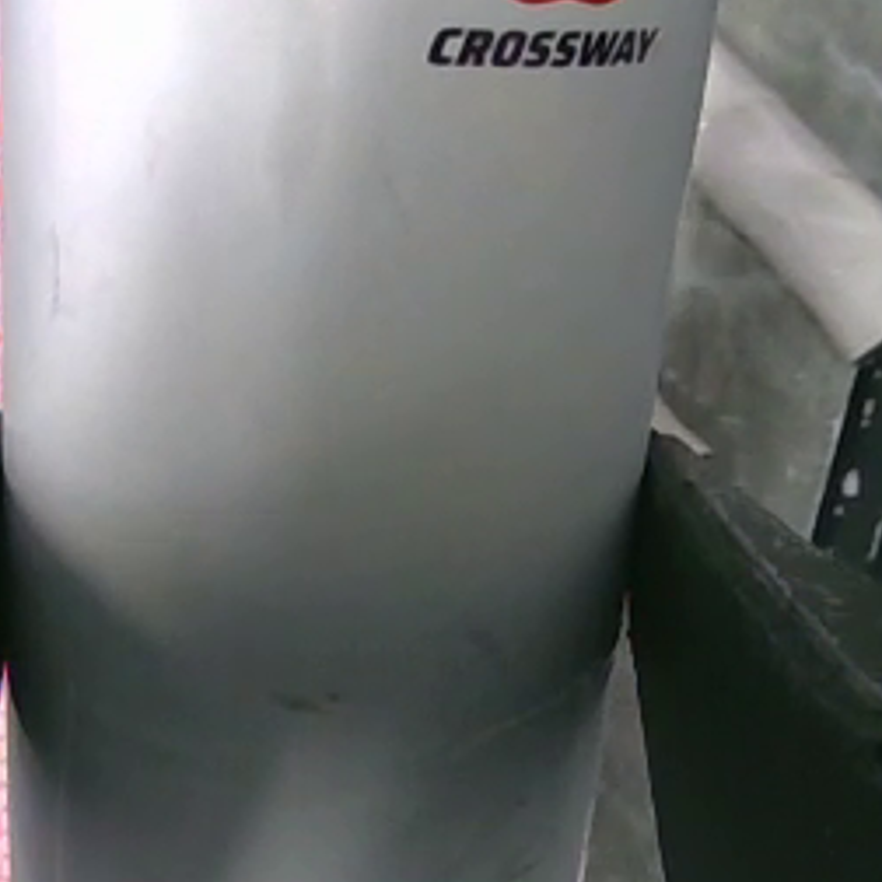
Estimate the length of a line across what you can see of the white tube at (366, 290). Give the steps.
Actual size: about 5.5 cm
Edges: (8, 290), (663, 290)
Apparent size = 663 - 8 = 655 px
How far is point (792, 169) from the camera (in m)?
0.30
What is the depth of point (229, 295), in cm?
10.3
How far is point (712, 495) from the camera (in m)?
0.12
